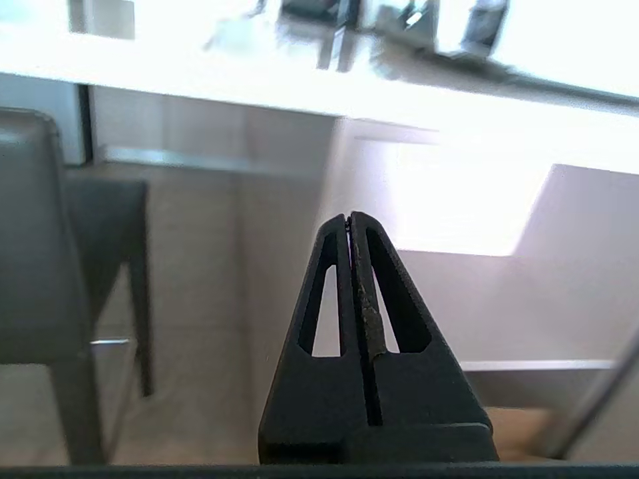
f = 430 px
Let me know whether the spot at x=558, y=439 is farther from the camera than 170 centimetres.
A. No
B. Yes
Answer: A
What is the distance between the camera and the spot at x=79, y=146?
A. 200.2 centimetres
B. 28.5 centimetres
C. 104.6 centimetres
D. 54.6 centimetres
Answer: A
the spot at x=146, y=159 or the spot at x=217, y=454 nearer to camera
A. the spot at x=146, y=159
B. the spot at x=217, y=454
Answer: B
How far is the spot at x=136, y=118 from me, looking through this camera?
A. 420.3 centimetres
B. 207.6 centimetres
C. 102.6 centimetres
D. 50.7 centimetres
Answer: B
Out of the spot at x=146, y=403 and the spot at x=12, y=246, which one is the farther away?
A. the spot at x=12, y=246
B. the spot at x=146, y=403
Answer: B
